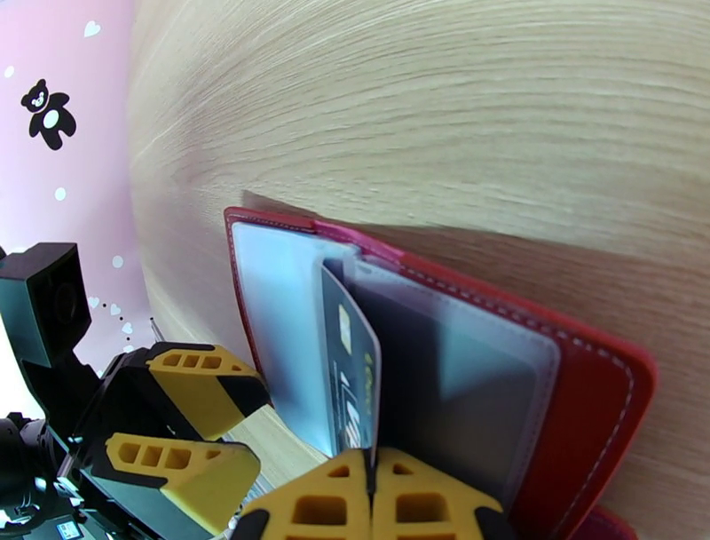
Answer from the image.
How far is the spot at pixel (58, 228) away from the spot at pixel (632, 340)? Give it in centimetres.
72.7

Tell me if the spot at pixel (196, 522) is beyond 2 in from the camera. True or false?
True.

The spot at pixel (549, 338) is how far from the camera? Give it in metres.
0.063

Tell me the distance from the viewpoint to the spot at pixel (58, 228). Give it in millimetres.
465

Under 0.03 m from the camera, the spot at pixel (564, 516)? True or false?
False.

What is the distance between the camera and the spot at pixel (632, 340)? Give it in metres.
0.054

